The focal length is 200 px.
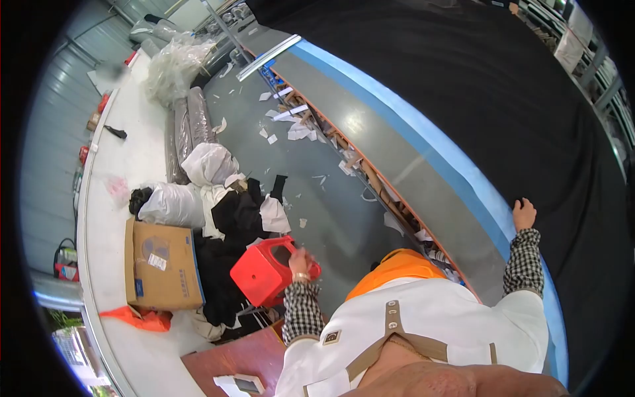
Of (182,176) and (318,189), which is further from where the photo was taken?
(182,176)

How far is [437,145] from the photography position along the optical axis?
58.5 centimetres

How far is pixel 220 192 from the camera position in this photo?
148.4 centimetres

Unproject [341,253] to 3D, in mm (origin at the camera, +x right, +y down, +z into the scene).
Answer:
(64, 394, 1349)

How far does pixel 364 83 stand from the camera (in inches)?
27.63

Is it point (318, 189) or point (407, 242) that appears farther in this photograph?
point (318, 189)

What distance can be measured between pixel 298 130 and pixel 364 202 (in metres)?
0.825

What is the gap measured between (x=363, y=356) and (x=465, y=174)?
58.3cm

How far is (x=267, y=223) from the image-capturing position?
140.7 centimetres

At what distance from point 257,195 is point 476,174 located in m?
1.395

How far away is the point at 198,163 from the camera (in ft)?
4.702

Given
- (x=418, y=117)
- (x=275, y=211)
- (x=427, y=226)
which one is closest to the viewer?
(x=427, y=226)

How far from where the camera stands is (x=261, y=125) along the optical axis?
1.788 metres

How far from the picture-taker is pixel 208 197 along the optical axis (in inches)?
57.81

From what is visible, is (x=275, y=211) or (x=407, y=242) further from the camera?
(x=275, y=211)

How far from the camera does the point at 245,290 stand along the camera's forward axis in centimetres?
97.9

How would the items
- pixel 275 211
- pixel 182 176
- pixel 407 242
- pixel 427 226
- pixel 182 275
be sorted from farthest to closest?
pixel 182 176, pixel 275 211, pixel 407 242, pixel 182 275, pixel 427 226

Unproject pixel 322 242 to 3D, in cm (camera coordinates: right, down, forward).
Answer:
(-6.8, 32.3, 138.9)

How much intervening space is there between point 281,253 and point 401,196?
0.984 meters

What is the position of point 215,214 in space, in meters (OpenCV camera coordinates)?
(-0.967, 0.155, 1.482)

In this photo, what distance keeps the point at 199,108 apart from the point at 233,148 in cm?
82.3

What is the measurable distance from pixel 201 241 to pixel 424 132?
1583mm

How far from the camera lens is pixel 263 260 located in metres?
0.980
